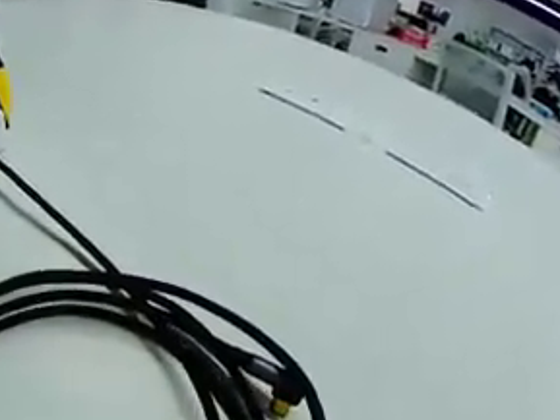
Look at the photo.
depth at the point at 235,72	0.559m
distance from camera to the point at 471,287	0.266m
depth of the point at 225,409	0.141m
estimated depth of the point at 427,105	0.757m
